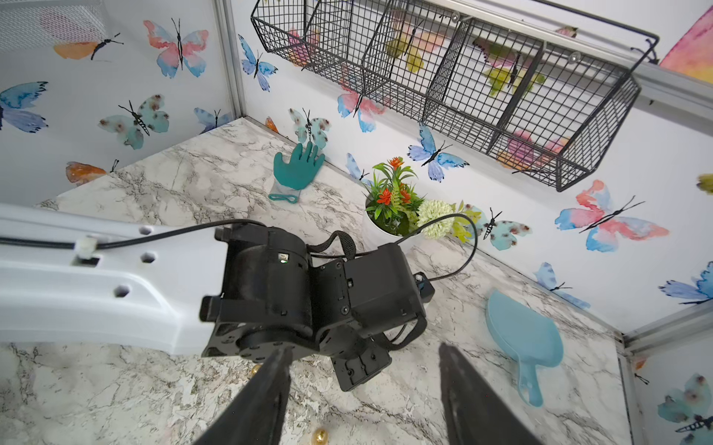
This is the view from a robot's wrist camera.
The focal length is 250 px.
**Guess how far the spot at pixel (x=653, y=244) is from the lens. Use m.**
0.450 m

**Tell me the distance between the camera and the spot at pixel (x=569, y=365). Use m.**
0.470 m

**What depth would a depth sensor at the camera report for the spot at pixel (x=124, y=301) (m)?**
0.114 m

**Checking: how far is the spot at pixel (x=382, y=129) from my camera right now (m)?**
0.612 m

